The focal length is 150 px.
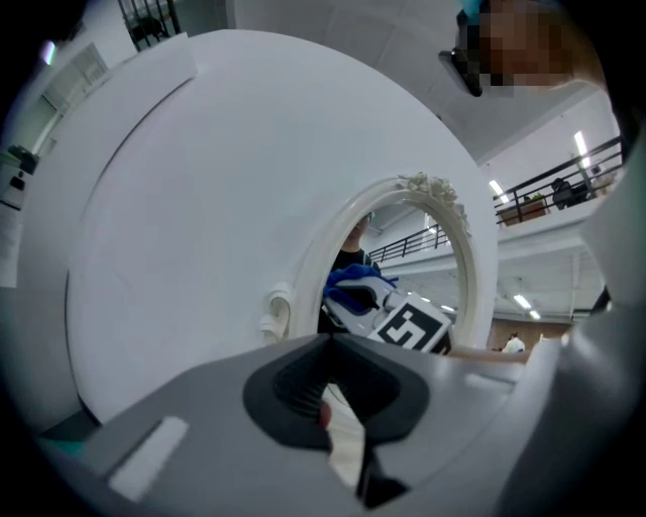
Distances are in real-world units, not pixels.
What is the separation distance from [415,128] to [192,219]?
80.9 centimetres

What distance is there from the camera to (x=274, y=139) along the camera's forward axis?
1.016ft

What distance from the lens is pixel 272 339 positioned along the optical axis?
23.8 centimetres

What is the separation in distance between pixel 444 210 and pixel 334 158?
1.120 feet

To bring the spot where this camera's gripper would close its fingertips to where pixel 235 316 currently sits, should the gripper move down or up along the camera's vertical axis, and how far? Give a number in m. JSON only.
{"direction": "down", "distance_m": 0.056}

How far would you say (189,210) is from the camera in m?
0.261

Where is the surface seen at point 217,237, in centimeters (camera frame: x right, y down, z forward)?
(-22.0, -4.1, 26.3)

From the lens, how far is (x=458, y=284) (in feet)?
1.340

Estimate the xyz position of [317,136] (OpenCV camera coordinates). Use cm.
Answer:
(-2.7, -31.6, 33.3)

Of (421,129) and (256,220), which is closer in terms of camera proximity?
(256,220)

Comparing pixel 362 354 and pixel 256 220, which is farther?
pixel 256 220

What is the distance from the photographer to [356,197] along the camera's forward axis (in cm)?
30.1

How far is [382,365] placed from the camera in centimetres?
6.2

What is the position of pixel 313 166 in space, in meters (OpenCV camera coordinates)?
(-0.033, -0.209, 0.312)

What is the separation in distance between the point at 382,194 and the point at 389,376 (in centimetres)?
33.9

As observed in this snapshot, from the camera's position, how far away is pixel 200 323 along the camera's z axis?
9.06 inches

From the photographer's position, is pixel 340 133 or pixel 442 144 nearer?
pixel 340 133

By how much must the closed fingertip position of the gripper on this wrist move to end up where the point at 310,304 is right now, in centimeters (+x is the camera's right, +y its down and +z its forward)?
(-3.8, 2.6, 14.5)

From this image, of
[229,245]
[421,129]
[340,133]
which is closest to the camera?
[229,245]

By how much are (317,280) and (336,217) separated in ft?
0.407

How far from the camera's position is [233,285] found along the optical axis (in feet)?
0.847

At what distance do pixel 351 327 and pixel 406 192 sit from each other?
1.095ft

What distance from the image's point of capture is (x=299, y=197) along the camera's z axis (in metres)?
0.296

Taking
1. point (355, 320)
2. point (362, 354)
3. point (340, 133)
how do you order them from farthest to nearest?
1. point (340, 133)
2. point (355, 320)
3. point (362, 354)

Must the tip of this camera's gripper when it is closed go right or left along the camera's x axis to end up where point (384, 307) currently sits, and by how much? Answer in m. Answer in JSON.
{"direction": "right", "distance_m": 0.072}

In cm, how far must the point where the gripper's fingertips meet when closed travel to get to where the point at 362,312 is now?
12.2

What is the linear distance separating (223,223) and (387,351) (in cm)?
33.5
